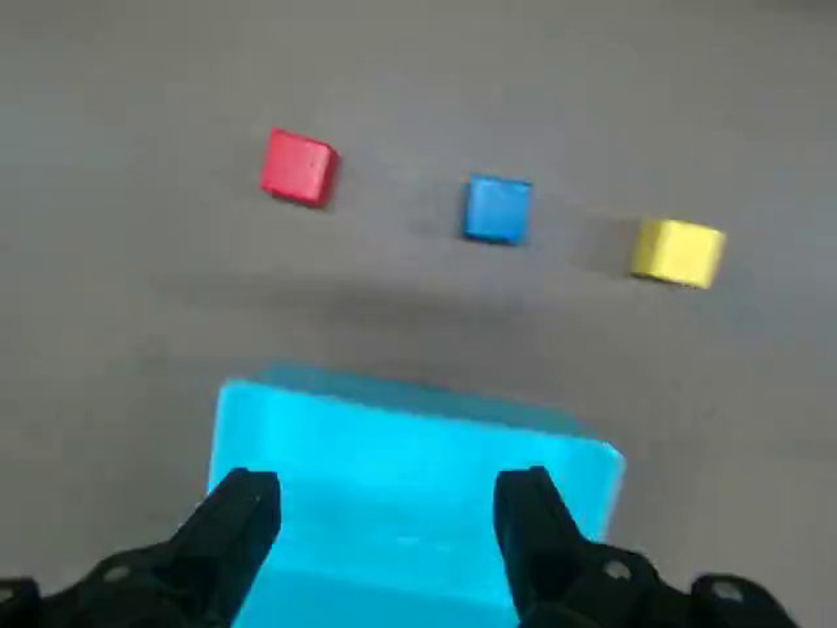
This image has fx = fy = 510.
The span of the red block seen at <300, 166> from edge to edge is 6.1 centimeters.
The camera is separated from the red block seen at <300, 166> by 41.0 centimeters.
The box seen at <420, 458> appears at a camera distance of 50.4 centimeters.
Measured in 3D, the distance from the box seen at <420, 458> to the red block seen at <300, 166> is 29.5 centimeters.
